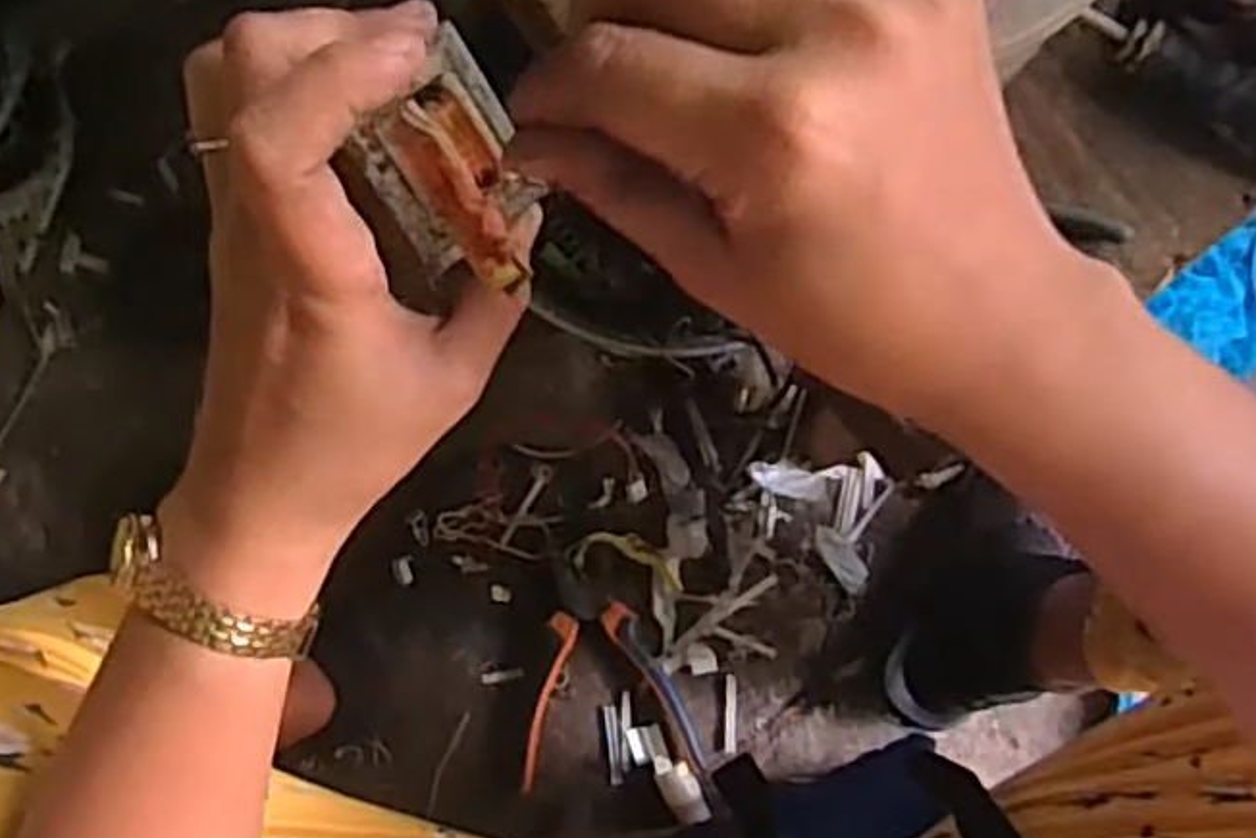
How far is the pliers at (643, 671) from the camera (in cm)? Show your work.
Edges: (550, 566), (713, 778)
Actual size across the line of sight ≈ 18.7 cm
Apparent size = √((713 - 550)² + (778 - 566)²) = 267 px
Focal length ≈ 1160 px
Depth = focal length · actual size / apparent size = 1160 · 18.7 / 267 = 81.2 cm
